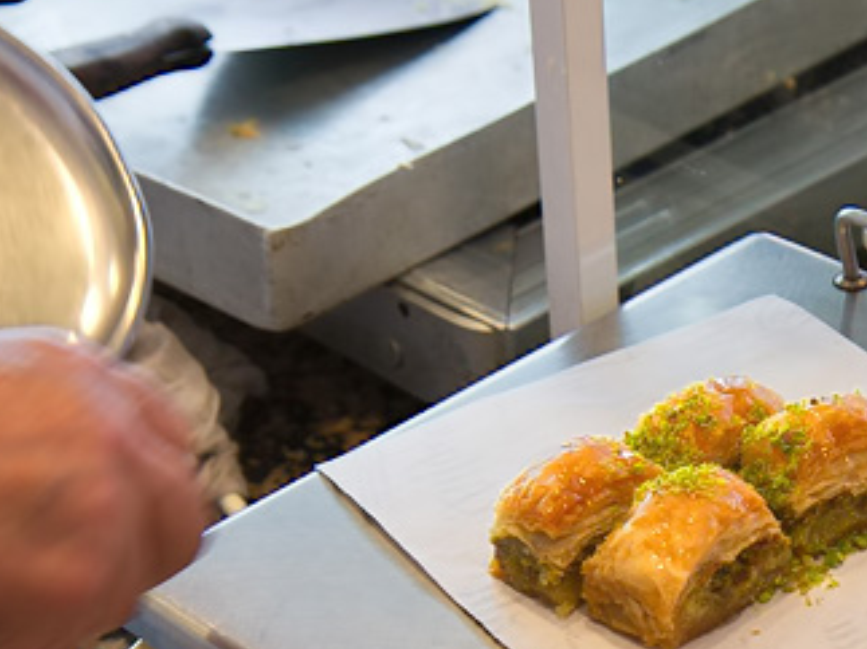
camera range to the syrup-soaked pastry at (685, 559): 81.3cm.
